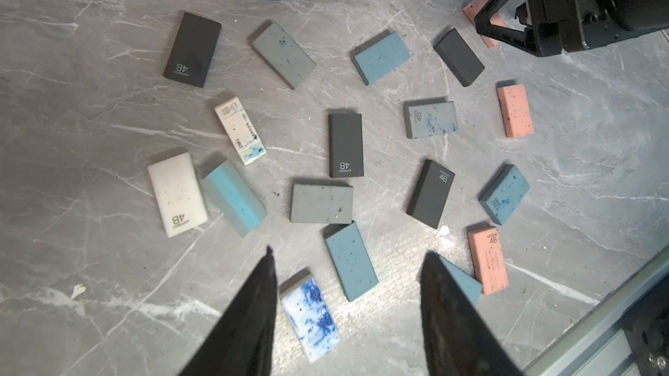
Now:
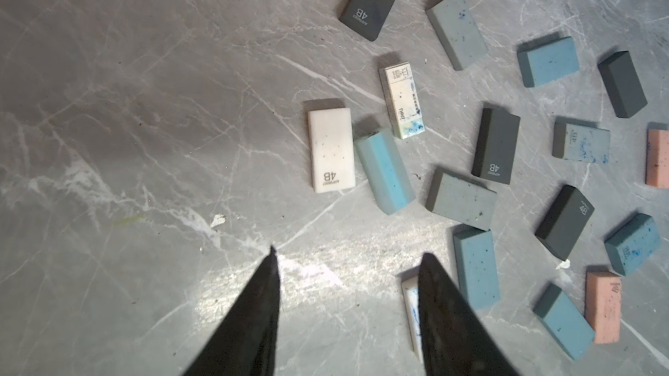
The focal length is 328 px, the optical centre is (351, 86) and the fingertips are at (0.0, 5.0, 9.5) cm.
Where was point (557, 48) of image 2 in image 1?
[384, 45]
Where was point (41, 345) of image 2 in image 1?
out of view
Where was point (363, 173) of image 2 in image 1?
[217, 206]
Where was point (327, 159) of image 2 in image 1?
[172, 204]
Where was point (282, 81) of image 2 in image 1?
[120, 146]
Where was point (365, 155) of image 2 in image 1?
[209, 190]
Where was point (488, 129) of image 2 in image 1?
[332, 133]
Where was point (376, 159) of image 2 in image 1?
[220, 191]
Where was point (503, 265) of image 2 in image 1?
[380, 249]
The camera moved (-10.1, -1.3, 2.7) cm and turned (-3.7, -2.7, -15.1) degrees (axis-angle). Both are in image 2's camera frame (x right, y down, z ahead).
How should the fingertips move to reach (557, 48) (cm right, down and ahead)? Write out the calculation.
Match in image 1: (384, 45)
Lens distortion: small
With the camera's turn undone = (384, 45) rotated by (3.7, 2.7, 15.1) degrees = (412, 35)
Disparity in x = 412 - 557 = -145 px
Pixels from centre = 412 - 351 = 61 px
Depth = (focal length * move right - pixels from centre * move ahead) / disparity = (328 * (-10.1) - 61 * 2.7) / (-145) = (-3312.8 - 164.7) / (-145) = -3477.5 / (-145) = 24.0 cm
Right of the camera: about 15.1 cm
Down from the camera: about -2.6 cm
Offset = (right, down, depth) - fingertips = (15.1, -2.6, 24.0) - (0.0, 5.0, 9.5) = (15.1, -7.6, 14.5) cm
Would closing now pinch that exact spot? no
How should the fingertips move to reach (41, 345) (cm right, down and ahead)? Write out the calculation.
Match in image 1: out of view, so can't triangulate
Estimated depth: about 15.5 cm
Right of the camera: about -14.7 cm
Down from the camera: about 11.5 cm
Offset = (right, down, depth) - fingertips = (-14.7, 11.5, 15.5) - (0.0, 5.0, 9.5) = (-14.7, 6.5, 6.0) cm
Would closing now pinch that exact spot? no
